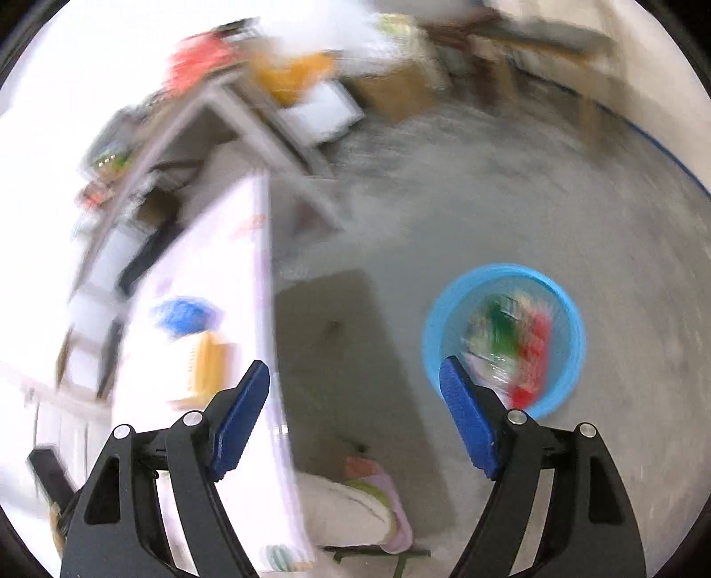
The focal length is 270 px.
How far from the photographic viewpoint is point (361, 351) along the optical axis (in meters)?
0.742

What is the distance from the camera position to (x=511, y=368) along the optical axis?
13.91 inches

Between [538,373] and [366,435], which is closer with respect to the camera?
[538,373]

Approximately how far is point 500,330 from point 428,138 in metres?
0.946

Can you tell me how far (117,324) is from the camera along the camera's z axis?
1.107 m

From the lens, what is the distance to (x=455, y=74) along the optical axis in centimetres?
106.7

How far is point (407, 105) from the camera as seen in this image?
108.3 centimetres

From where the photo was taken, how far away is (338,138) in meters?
1.412

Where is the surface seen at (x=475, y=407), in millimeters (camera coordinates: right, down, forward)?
(40, 37, 78)

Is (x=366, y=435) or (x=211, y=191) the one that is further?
(x=211, y=191)

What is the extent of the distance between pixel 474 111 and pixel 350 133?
2.327ft

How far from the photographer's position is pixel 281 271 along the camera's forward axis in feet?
3.588

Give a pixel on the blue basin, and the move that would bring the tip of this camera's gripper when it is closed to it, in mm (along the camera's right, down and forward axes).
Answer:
(505, 338), offset (244, 34, 258)

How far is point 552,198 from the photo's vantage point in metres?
0.607

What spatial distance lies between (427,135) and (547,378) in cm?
107.5

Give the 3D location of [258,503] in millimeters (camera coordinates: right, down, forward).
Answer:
(-74, 164, 160)

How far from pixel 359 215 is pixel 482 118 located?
708mm

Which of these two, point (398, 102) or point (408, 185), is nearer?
point (408, 185)
